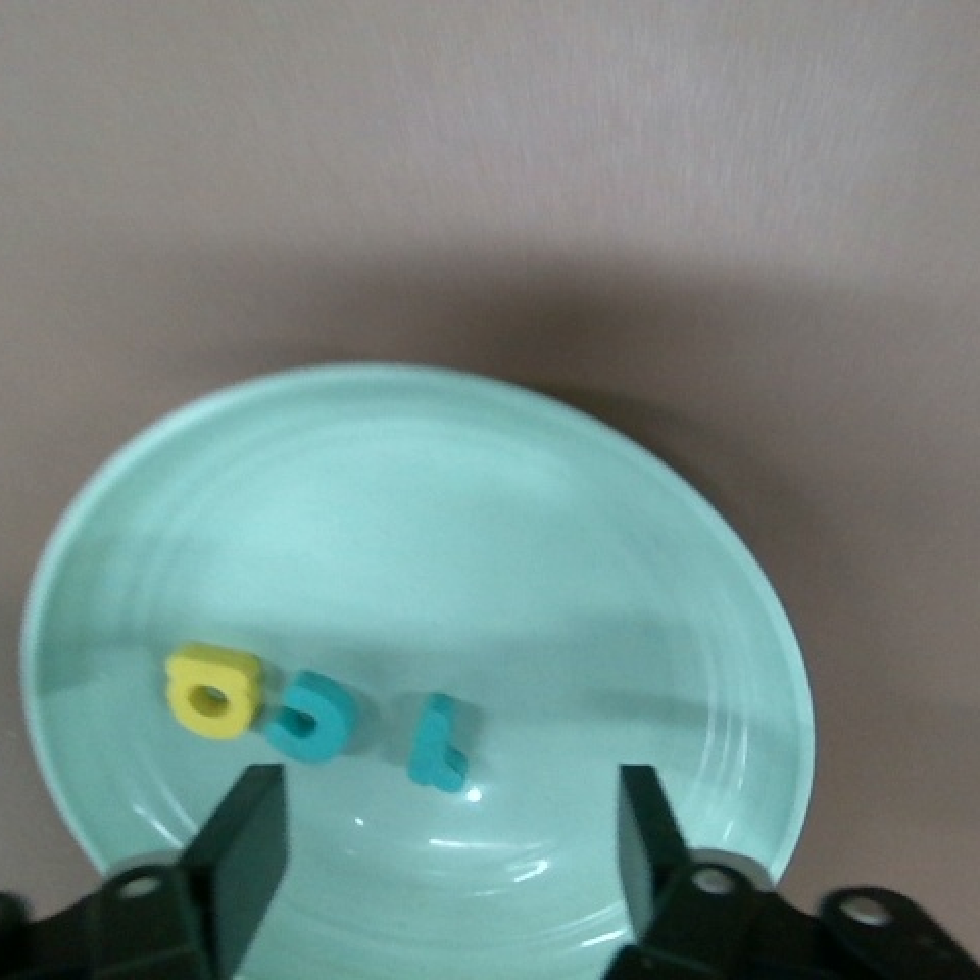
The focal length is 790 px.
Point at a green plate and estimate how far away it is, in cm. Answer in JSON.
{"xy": [415, 513], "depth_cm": 19.9}
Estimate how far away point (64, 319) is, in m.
0.196
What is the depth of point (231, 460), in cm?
19.2
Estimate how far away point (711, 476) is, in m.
0.193
